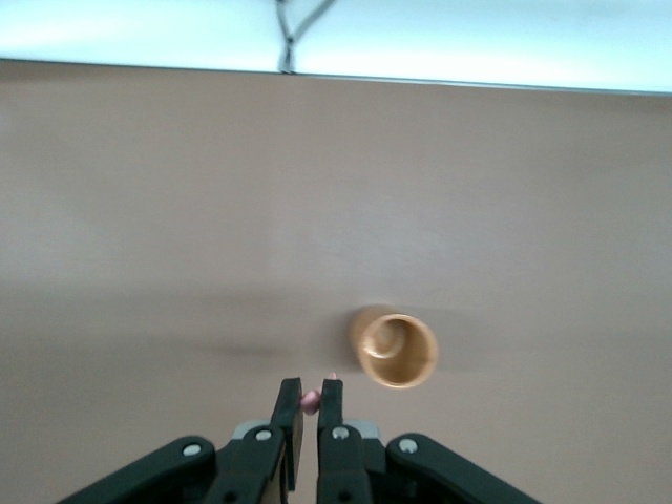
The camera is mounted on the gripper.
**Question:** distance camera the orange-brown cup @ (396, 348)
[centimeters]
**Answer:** 53.1 centimeters.

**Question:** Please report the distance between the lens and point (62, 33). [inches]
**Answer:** 21.9 inches.

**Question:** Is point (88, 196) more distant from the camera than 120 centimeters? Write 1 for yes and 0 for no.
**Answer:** 0

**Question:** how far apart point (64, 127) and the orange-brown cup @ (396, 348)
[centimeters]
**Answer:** 54.0 centimeters.

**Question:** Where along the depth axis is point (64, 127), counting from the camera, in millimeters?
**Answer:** 552 millimeters.

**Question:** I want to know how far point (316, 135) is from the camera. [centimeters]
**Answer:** 56.6 centimeters.

